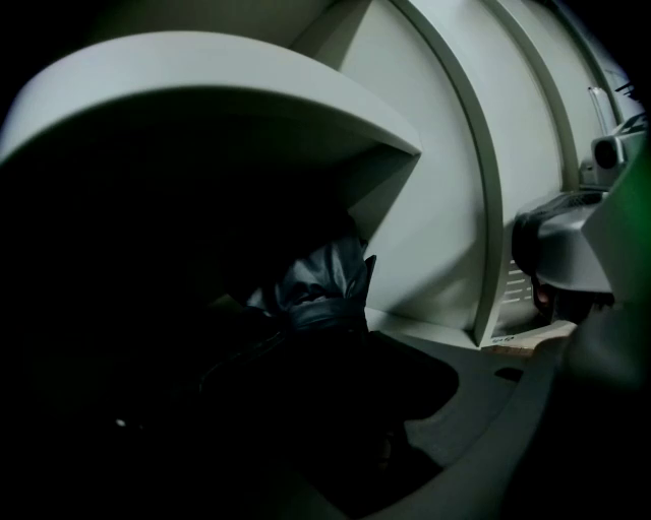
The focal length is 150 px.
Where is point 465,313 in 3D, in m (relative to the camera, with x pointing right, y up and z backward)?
(0.152, -0.059, -0.129)

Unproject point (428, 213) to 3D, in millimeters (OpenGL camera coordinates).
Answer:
(95, 43, -125)

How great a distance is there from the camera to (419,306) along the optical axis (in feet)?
0.57

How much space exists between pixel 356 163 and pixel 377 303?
19.5 centimetres

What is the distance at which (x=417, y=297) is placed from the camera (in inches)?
6.73

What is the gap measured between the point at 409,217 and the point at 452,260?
60 millimetres

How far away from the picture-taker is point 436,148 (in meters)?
0.10

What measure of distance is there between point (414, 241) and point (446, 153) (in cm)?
8.7

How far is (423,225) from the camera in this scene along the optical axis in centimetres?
13.3

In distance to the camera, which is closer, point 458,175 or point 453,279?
point 458,175

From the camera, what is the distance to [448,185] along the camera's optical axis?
102 millimetres

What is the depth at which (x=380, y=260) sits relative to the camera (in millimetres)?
186

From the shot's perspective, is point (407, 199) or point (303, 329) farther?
point (407, 199)

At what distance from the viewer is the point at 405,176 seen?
125 mm

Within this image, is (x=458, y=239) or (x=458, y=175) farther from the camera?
(x=458, y=239)

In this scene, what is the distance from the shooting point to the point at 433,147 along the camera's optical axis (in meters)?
0.10

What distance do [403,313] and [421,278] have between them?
68 millimetres
